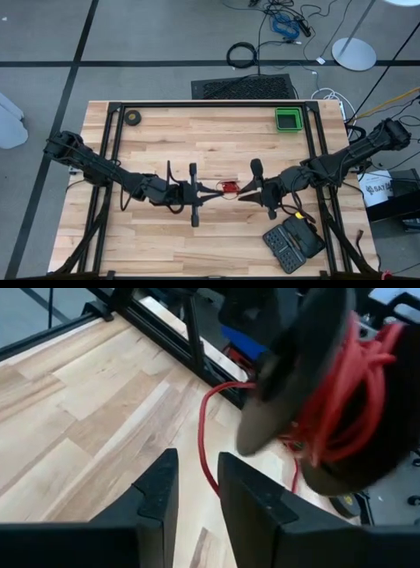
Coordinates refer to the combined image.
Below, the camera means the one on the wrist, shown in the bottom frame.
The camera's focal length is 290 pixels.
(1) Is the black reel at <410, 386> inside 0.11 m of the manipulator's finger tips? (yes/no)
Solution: Yes
